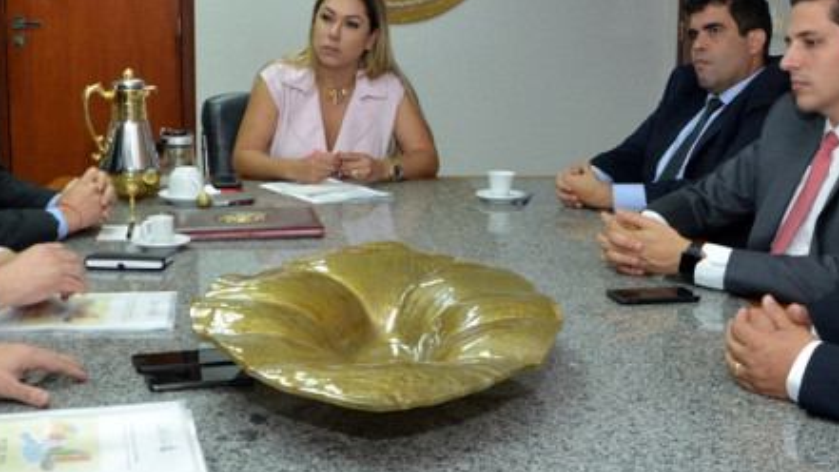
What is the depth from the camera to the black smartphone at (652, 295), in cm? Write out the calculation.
Edge pixels: (607, 297), (696, 294)
Actual size across the view ≈ 14.6 cm
Size in pixels = √((696 - 607)² + (297 - 294)²) = 89 px
Focal length ≈ 1300 px
Distance = focal length × actual size / size in pixels = 1300 × 14.6 / 89 = 213.3 cm
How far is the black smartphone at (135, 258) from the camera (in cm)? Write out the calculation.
Edge pixels: (84, 260), (173, 260)
Actual size across the view ≈ 16.4 cm
Size in pixels = 173 - 84 = 89 px
Distance = focal length × actual size / size in pixels = 1300 × 16.4 / 89 = 239.6 cm
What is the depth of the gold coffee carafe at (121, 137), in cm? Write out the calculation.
Edge pixels: (125, 69), (132, 203)
Actual size across the view ≈ 32.4 cm
Size in pixels = √((132 - 125)² + (203 - 69)²) = 134 px
Distance = focal length × actual size / size in pixels = 1300 × 32.4 / 134 = 314.3 cm
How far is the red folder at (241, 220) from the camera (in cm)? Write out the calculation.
Edge pixels: (175, 225), (321, 220)
Actual size across the view ≈ 30.8 cm
Size in pixels = √((321 - 175)² + (225 - 220)²) = 146 px
Distance = focal length × actual size / size in pixels = 1300 × 30.8 / 146 = 274.2 cm
